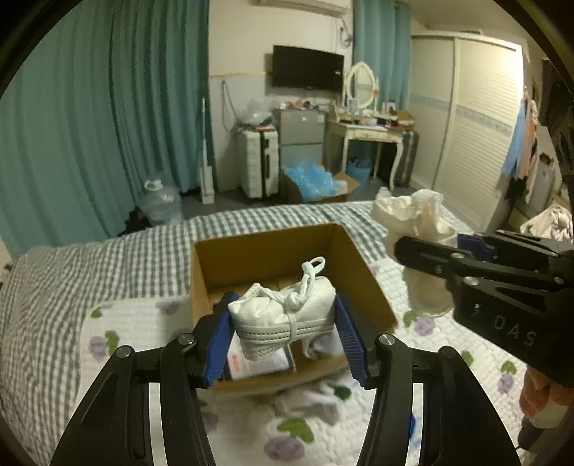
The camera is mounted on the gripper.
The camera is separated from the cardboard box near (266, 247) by 32 cm.
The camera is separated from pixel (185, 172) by 193 cm.
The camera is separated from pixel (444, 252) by 9 cm.
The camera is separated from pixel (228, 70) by 146 cm.
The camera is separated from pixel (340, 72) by 165 cm.
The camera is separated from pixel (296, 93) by 174 cm.
